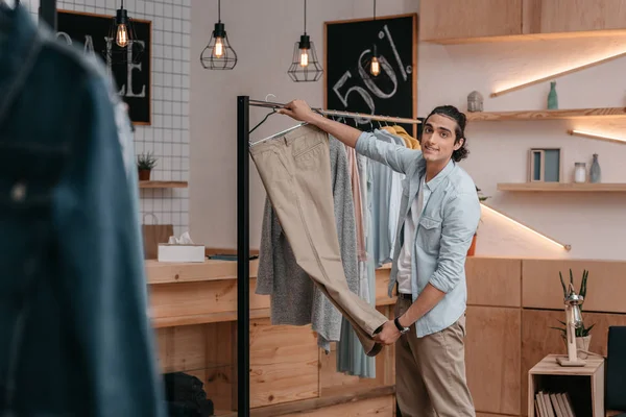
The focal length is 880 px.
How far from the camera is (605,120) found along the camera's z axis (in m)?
5.98

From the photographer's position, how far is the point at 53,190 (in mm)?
1003

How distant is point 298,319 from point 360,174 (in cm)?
78

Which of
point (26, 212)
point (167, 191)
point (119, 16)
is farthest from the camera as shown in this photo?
point (167, 191)

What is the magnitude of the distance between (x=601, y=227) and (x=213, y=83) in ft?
11.2

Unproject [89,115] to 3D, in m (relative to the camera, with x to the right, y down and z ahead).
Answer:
(-0.26, -0.11, 1.02)

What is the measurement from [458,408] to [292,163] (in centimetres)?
126

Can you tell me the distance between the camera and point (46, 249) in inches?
39.9

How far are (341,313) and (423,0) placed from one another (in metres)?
3.19

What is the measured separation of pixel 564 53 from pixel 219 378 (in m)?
3.45

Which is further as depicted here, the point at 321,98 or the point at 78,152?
the point at 321,98

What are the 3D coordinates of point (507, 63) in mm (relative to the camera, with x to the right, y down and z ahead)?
(1394, -1043, 6316)

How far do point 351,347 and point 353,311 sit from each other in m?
0.80

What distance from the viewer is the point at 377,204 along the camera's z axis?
446cm

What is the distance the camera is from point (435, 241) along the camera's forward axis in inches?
145

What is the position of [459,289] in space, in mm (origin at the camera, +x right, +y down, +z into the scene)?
(624, 344, 3750)

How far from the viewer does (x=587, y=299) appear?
564 centimetres

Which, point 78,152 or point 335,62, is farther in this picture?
point 335,62

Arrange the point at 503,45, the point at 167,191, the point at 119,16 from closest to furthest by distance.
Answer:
1. the point at 119,16
2. the point at 503,45
3. the point at 167,191

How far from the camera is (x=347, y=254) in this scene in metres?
4.07

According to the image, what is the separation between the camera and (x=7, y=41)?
103cm

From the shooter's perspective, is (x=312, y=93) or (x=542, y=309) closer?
(x=542, y=309)

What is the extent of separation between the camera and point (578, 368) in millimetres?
4832
